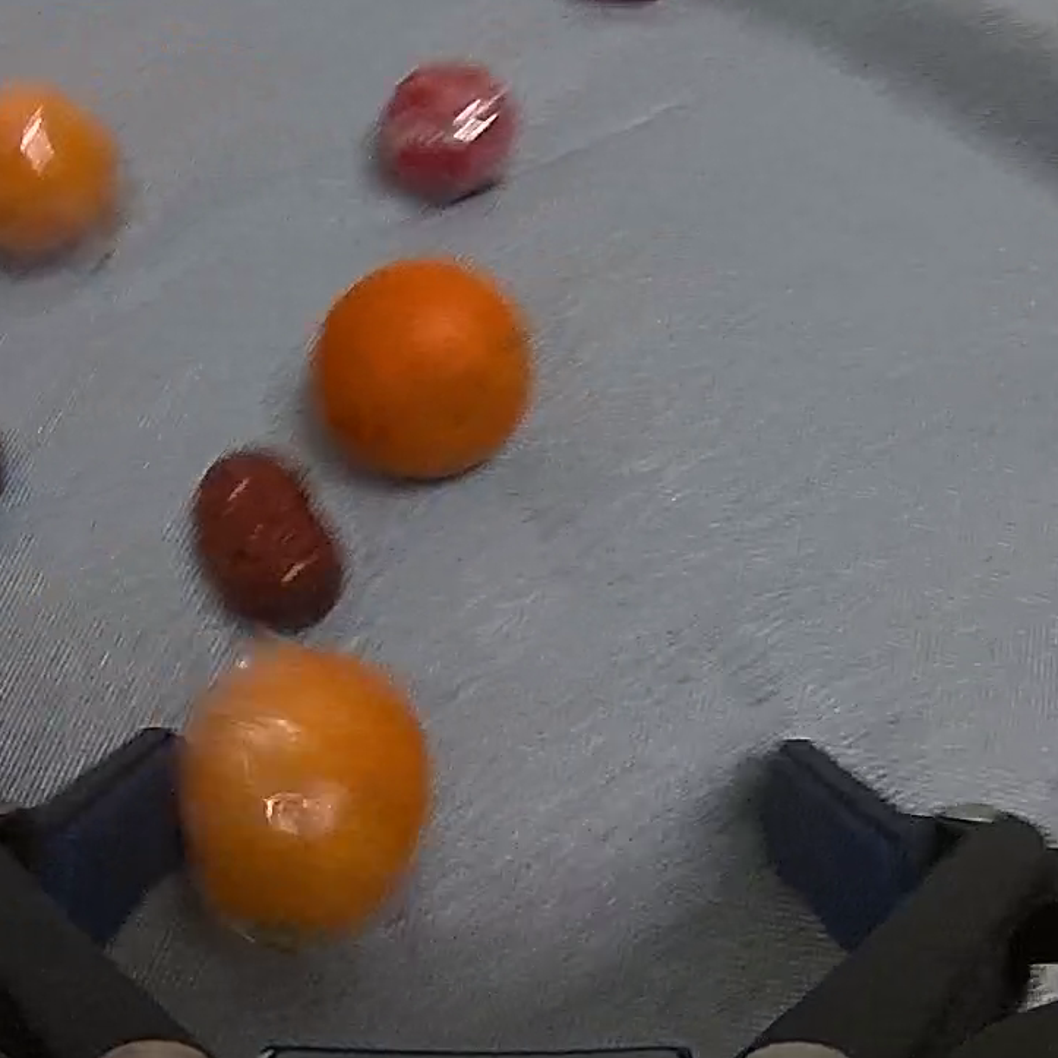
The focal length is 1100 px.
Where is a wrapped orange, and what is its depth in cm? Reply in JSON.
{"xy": [303, 792], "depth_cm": 12.4}
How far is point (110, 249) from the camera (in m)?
0.22
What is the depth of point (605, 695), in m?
0.15
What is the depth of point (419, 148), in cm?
21.8
